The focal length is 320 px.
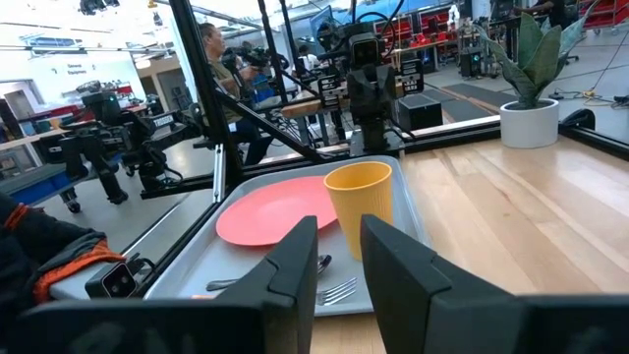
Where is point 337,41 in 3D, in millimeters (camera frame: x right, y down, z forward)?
(49, -279, 650)

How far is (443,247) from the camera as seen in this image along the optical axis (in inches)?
15.31

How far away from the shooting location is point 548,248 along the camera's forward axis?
344 mm

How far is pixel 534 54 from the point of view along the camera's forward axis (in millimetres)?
563

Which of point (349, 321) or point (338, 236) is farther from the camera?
point (338, 236)

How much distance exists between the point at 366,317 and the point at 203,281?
23.9 cm

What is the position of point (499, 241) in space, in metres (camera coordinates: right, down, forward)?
(0.220, 0.075, 0.374)

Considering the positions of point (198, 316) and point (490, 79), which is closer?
point (198, 316)

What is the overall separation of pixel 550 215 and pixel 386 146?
388 millimetres

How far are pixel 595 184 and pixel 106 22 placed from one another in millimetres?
4835

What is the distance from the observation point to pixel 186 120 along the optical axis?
1089mm

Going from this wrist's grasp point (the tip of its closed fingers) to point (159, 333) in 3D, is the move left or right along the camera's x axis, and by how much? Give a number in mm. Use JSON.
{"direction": "left", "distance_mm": 27}

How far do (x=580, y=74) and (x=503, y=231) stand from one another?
4.640m

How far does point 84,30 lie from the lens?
3.682m

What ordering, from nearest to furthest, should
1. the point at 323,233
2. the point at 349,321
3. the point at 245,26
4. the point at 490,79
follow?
the point at 349,321
the point at 323,233
the point at 245,26
the point at 490,79

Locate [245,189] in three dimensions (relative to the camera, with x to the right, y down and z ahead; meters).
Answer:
(-0.156, 0.025, 0.728)

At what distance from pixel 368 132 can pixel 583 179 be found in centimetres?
40.7

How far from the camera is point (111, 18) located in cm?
383.0

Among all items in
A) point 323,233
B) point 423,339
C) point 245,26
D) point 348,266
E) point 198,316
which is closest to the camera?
point 198,316

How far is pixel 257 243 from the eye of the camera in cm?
48.1

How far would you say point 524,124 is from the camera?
0.601m

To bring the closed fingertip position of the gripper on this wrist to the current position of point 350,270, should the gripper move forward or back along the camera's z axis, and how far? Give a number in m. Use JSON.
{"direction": "forward", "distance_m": 0.278}

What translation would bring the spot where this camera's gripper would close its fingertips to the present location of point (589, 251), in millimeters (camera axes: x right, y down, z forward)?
(274, 57, 216)

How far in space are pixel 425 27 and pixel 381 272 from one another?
17.635ft

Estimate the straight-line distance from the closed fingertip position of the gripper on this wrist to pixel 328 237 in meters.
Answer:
0.367

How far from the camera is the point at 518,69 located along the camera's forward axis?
0.583 m
